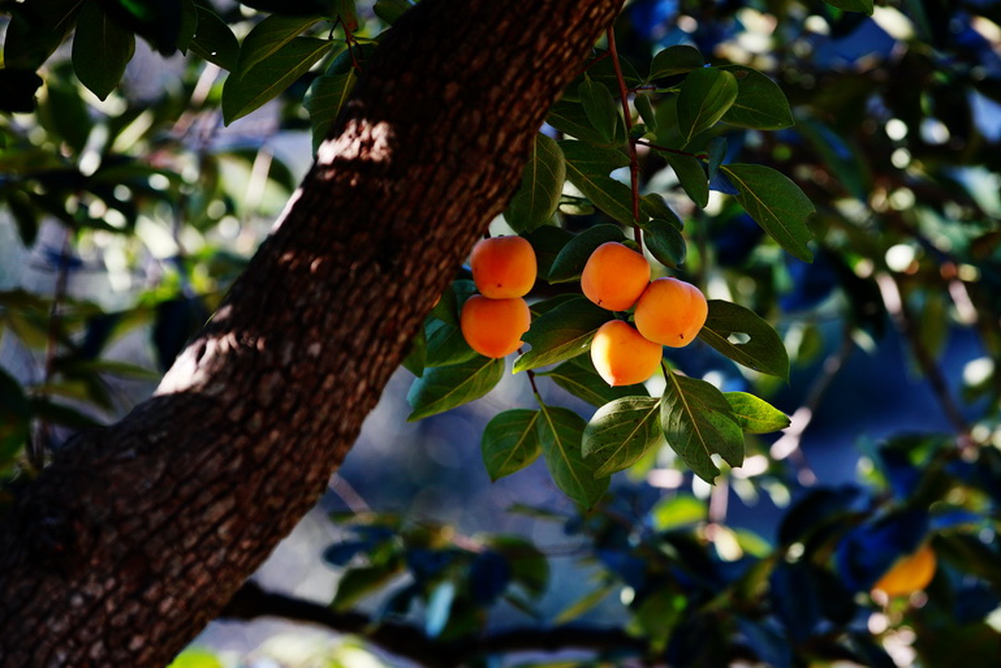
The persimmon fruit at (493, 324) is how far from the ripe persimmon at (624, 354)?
0.11 m

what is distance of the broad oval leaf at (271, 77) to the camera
1.36 m

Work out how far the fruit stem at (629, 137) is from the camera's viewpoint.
1.27 m

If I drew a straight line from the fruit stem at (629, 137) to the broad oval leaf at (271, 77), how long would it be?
0.31 m

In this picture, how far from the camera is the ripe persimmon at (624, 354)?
1.25 m

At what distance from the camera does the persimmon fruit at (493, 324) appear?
1.30 m

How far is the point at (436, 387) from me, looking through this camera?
1.37 m

